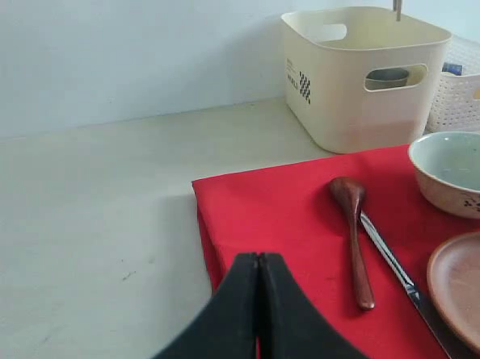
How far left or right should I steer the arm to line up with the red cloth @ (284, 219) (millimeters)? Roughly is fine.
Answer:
26 mm right
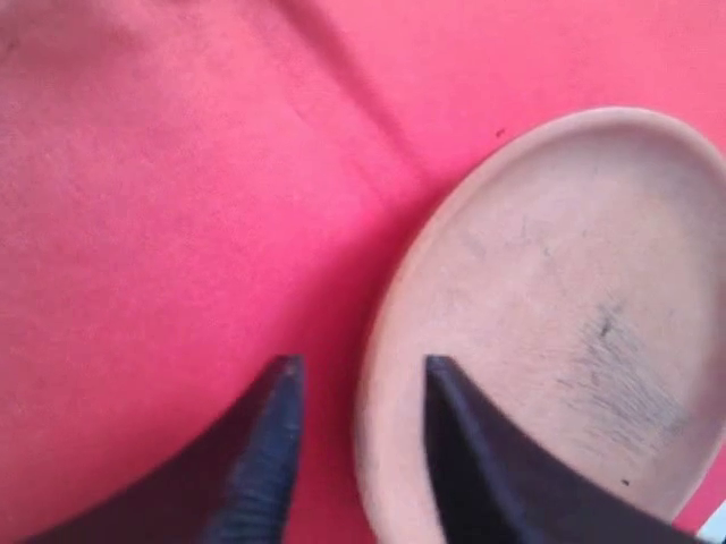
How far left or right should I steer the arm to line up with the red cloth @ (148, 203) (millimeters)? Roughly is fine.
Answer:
46 mm left
